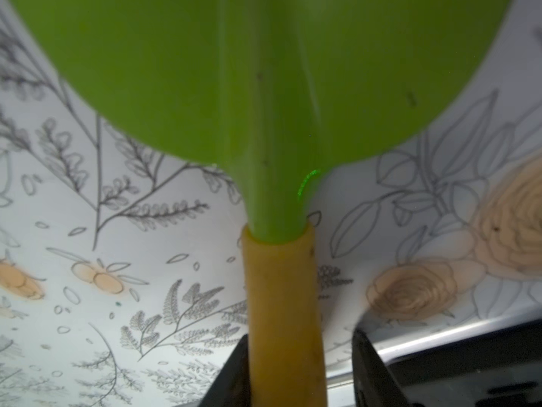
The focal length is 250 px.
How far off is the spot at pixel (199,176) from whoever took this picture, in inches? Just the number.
2.6
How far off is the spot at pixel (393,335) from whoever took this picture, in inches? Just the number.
3.4
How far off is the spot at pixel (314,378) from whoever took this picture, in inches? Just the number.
2.8
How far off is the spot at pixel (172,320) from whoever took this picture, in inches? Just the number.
4.2
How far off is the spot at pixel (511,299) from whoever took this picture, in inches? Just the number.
2.6
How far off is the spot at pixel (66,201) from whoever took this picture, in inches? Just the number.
3.1
